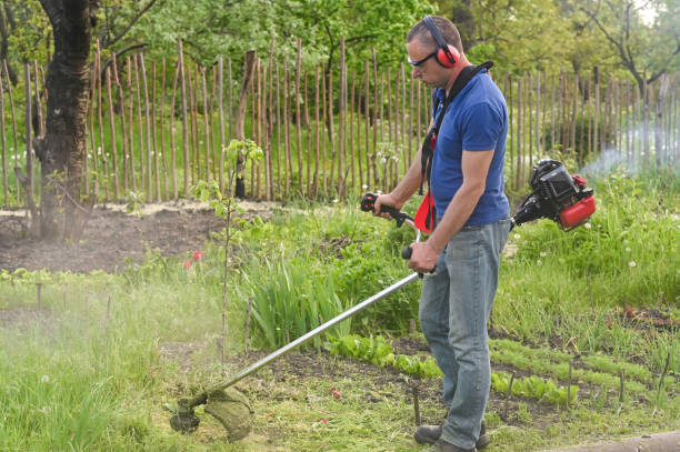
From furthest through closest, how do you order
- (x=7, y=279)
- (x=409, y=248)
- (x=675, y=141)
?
(x=675, y=141)
(x=7, y=279)
(x=409, y=248)

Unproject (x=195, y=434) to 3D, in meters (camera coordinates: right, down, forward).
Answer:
(-0.66, 0.96, 3.38)

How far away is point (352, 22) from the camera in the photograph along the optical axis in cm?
1869

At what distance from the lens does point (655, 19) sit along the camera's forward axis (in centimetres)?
2822

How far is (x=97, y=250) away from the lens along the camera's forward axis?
21.8 feet

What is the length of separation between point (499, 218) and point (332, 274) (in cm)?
218

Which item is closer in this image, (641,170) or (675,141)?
(641,170)

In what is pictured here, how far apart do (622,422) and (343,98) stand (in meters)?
6.75

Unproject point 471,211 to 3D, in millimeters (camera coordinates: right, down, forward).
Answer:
(495, -54, 2777)

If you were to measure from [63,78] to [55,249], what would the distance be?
1.50 metres

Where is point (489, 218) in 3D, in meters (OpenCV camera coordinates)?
(0.59, -0.03, 2.91)

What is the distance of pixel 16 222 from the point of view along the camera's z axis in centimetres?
748

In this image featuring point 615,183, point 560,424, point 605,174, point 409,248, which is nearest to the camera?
point 409,248

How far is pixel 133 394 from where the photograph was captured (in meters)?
3.49

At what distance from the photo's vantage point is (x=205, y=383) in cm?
376

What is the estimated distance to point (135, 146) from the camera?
43.2 feet

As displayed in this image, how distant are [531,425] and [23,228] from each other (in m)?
5.30

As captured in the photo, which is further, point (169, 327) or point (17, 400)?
point (169, 327)

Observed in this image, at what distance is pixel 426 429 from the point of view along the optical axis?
11.1ft

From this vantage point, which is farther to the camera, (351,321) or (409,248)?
(351,321)

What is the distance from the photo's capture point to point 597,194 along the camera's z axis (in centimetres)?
834

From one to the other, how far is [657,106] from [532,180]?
9686 mm

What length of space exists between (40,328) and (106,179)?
3632 millimetres
